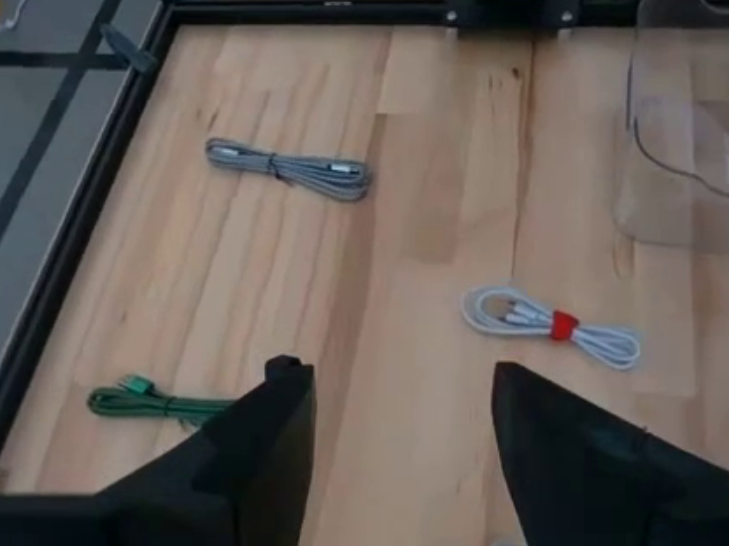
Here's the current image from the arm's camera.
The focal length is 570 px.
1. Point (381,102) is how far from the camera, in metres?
Maybe 0.554 metres.
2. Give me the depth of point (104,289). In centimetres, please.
50.9 centimetres, roughly.
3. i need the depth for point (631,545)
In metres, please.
About 0.063 metres from the camera.
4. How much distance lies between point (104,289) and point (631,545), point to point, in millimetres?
roughly 519 millimetres
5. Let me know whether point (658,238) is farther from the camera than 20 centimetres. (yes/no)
yes
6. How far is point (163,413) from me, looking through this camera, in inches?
The depth is 17.4 inches.
